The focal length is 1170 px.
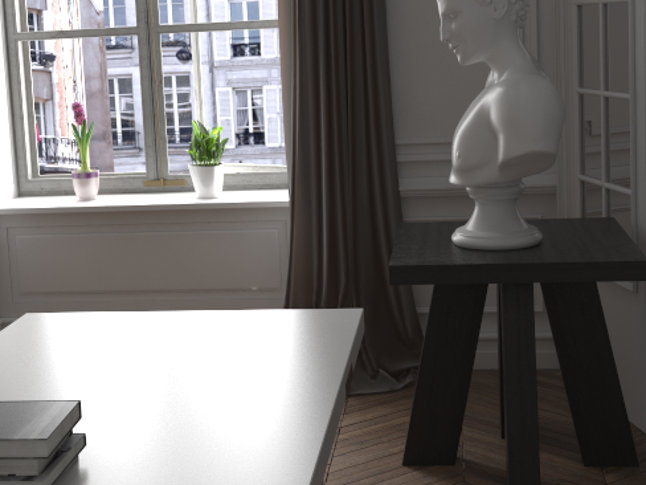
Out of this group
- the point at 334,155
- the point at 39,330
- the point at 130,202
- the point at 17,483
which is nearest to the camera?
the point at 17,483

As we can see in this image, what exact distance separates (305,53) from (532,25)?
3.04 feet

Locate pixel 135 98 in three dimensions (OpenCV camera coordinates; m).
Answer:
(-1.38, -1.06, 8.51)

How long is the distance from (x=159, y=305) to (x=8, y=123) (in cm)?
119

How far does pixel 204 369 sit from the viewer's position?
2.53 m

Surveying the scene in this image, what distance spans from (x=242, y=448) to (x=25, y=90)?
4170 mm

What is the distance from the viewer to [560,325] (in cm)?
382

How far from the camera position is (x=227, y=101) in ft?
27.9

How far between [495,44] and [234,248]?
212cm

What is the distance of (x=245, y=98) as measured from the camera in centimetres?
849

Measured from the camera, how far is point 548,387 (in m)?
4.72

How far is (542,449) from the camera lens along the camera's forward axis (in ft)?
13.3

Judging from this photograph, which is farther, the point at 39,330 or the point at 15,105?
the point at 15,105

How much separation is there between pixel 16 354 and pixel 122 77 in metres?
6.00

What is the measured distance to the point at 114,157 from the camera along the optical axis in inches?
338

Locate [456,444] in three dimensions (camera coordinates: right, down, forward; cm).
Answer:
(44, 66, 393)

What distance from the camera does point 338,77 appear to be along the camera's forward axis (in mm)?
4683

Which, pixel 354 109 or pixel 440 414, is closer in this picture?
pixel 440 414

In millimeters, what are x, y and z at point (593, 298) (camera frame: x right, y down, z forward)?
(863, 177, 3792)

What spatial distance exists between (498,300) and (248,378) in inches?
66.8

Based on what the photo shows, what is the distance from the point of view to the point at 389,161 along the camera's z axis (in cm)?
482

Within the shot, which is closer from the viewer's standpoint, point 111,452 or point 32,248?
point 111,452

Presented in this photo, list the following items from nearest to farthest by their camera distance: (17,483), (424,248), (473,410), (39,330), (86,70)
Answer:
(17,483) → (39,330) → (424,248) → (473,410) → (86,70)
